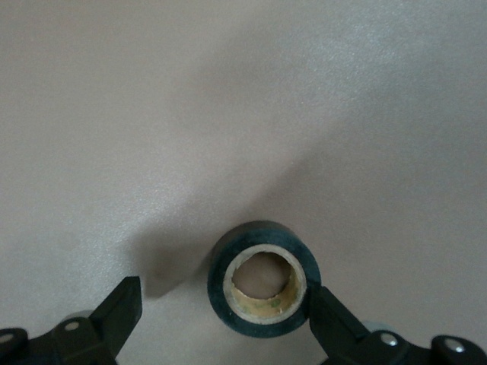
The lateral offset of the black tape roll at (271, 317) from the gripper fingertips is 2 centimetres right.
